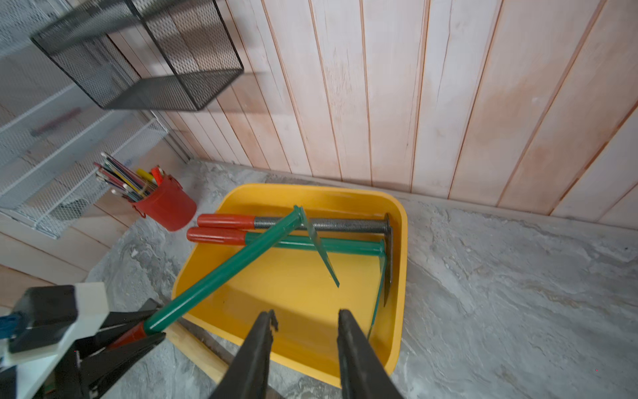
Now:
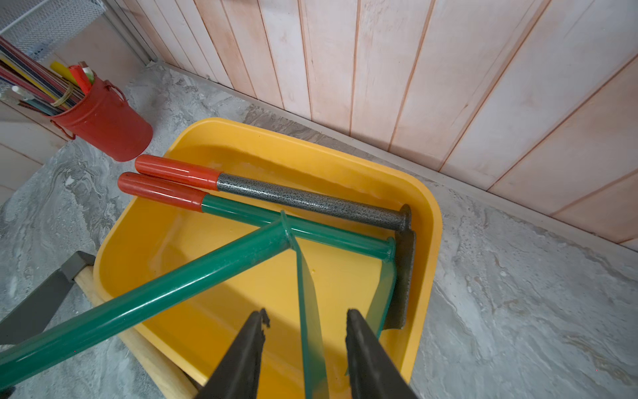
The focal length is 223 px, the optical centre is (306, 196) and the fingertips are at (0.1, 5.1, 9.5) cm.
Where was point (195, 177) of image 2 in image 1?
[238, 222]
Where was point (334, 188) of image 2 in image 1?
[335, 214]
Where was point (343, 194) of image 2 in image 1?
[342, 216]
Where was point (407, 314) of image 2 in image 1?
[392, 291]
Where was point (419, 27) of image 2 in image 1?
[364, 109]
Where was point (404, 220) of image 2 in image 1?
[385, 224]
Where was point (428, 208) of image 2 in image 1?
[398, 211]
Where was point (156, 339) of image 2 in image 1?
[223, 332]
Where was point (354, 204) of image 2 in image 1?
[350, 220]
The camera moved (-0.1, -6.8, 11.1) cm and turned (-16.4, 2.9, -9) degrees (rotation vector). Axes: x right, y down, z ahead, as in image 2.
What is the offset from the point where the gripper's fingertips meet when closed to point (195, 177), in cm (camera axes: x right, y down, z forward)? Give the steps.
Match in image 1: (238, 222)
Lens distortion: small, but non-square pixels can throw off triangulation
Depth by eye ≈ 27.5 cm
Right of the camera ≈ -13.6 cm
Down from the camera ≈ -2.2 cm
From the fingertips = (right, down, depth) - fingertips = (-13.6, -2.2, 27.5) - (0.1, 5.1, 9.5) = (-13.7, -7.3, 18.0) cm
If I closed now, would that point be between the fingertips? no
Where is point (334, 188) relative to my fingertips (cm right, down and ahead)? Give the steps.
Match in image 1: (335, 214)
Lens distortion: small
Without the rotation = (335, 214) rotated by (16.4, -2.9, 9) degrees = (326, 153)
Shift in y = 153 - 188 = -35 px
Pixels from centre = 153 - 196 = -43 px
Depth = (focal length · move down - pixels from centre · move ahead) / shift = (223 · (-6.8) - (-43) · 11.1) / (-35) = (-1516.4 - (-477.3)) / (-35) = -1039.1 / (-35) = 29.7 cm
Right of the camera = (x - centre x) · depth / focal length = (334 - 306) · 29.7 / 223 = 3.7 cm
Down from the camera = (y - centre y) · depth / focal length = (188 - 196) · 29.7 / 223 = -1.1 cm
From the fingertips = (right, down, depth) - fingertips = (3.7, -1.1, 29.7) - (0.1, 5.1, 9.5) = (3.6, -6.2, 20.2) cm
If I closed now, would that point be between the fingertips? no
